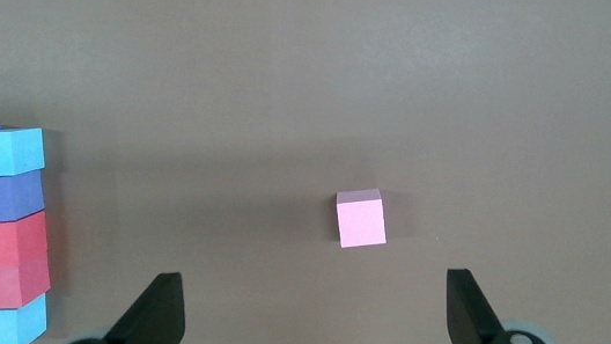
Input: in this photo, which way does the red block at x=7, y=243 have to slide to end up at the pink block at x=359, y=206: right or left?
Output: right
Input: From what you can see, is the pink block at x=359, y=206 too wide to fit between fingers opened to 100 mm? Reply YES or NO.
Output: NO.
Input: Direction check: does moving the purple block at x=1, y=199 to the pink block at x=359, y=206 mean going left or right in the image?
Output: right
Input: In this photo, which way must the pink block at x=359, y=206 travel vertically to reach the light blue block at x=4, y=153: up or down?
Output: up
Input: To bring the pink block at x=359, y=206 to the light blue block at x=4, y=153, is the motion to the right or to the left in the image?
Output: left
